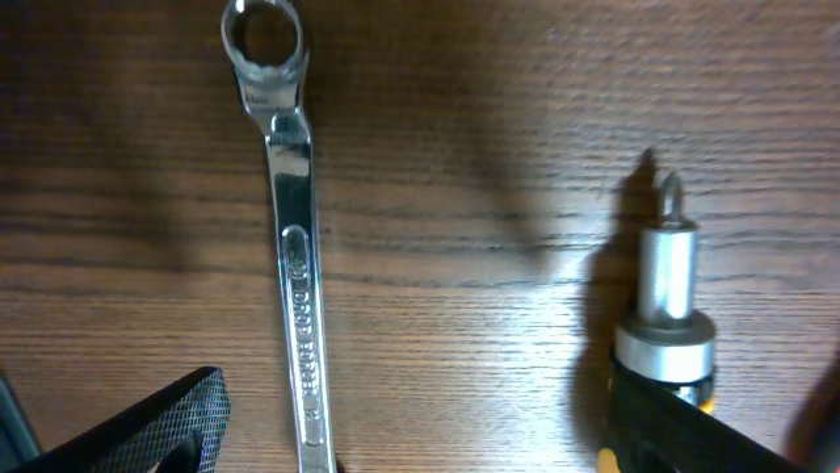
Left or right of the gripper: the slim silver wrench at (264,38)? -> My answer: left.
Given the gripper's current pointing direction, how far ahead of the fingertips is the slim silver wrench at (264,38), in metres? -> Approx. 0.026 m.
